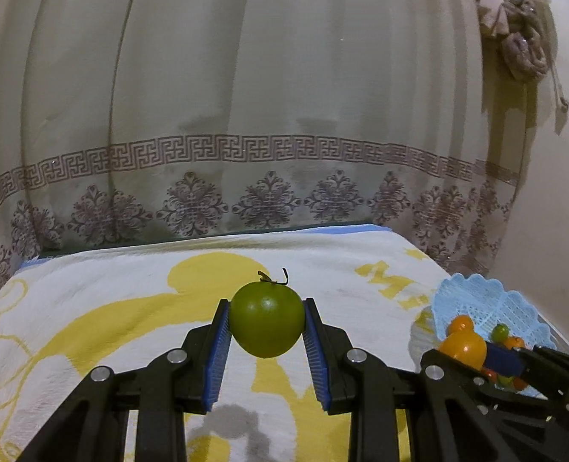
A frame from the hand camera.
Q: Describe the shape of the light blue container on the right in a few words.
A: Round with a scalloped rim
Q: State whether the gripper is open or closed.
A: The gripper is closed around a green tomato.
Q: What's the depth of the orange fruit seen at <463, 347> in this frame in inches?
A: around 4.8 in
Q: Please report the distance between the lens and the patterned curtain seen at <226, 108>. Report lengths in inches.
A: around 16.4 in
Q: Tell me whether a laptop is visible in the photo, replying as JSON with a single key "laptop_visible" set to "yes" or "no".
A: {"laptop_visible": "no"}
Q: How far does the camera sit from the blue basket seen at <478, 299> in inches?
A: around 12.0 in
